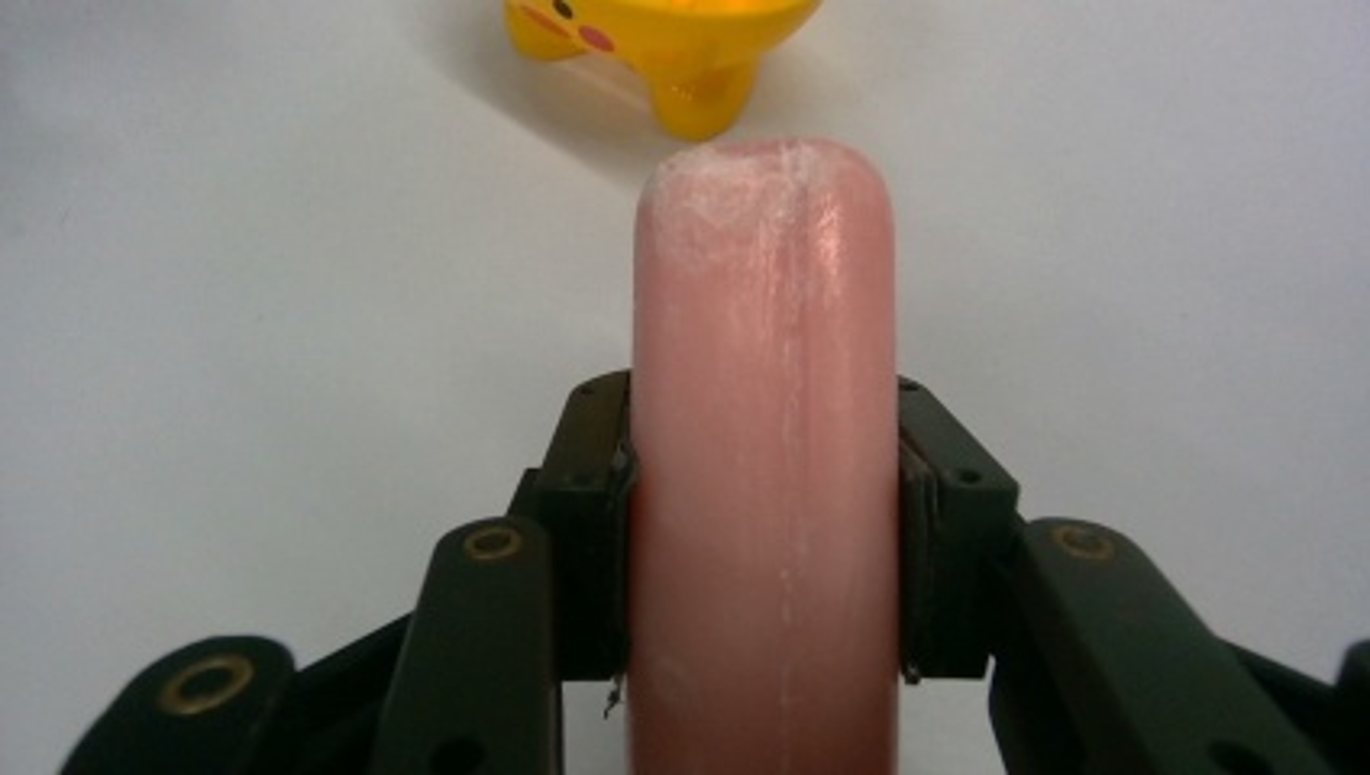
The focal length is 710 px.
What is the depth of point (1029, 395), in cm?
18.1
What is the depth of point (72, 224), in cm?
23.2
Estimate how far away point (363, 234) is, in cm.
21.9
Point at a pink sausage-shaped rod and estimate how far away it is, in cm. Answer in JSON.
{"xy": [764, 576], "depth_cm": 7.4}
